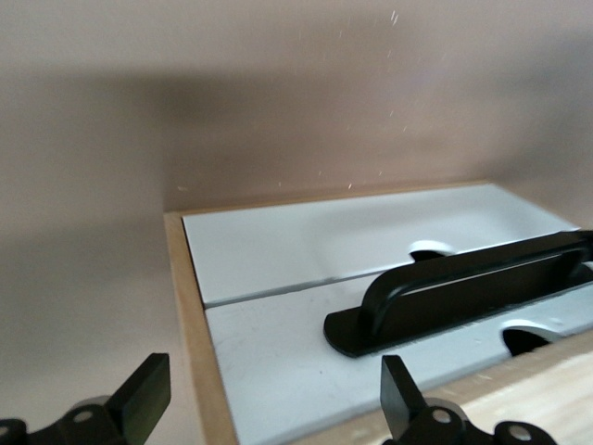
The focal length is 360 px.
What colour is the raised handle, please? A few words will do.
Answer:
Black
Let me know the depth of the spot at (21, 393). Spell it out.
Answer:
thirty-one centimetres
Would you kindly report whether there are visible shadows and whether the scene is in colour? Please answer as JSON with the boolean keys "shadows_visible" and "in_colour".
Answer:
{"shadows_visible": true, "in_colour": true}
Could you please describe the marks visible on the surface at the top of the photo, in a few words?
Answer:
Small, pale scratches or flecks
